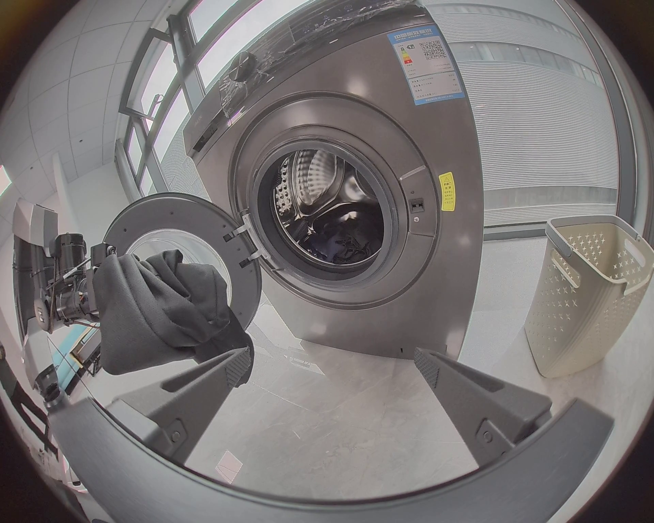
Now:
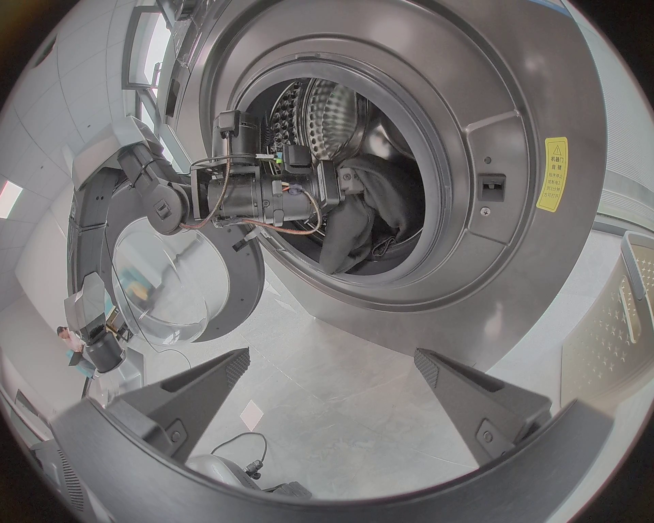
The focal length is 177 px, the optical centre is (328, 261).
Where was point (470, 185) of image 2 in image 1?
[406, 206]
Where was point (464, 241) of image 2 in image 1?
[409, 239]
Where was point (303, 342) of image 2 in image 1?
[290, 363]
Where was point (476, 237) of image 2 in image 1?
[415, 235]
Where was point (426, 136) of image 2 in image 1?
[381, 184]
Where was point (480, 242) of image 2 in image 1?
[418, 238]
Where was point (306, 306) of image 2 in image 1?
[292, 328]
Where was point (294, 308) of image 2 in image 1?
[279, 335]
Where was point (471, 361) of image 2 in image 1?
[445, 345]
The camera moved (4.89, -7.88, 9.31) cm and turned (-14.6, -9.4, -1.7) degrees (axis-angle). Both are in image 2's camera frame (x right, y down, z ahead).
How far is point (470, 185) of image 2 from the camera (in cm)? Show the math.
Same point in image 1: (406, 206)
Lens distortion: too large to triangulate
Depth: about 11.0 cm
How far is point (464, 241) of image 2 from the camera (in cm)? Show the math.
Same point in image 1: (409, 239)
Lens distortion: too large to triangulate
Depth: about 14.4 cm
